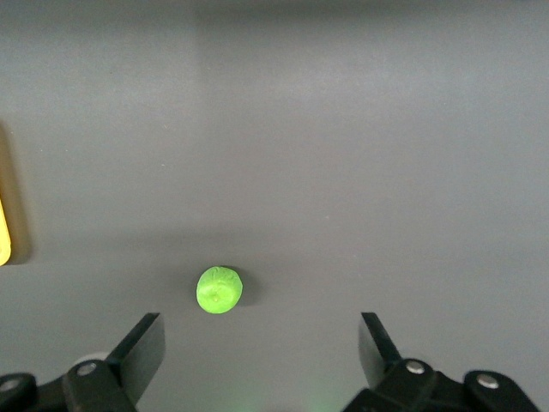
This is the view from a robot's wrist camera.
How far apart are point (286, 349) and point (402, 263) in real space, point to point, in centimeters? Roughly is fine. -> 27 centimeters.
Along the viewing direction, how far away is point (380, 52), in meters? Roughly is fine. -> 0.51 meters.
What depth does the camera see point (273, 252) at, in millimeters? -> 587 millimeters.
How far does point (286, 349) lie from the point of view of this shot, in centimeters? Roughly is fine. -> 63 centimeters.
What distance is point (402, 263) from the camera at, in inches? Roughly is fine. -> 23 inches.
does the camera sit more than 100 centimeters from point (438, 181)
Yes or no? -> No.
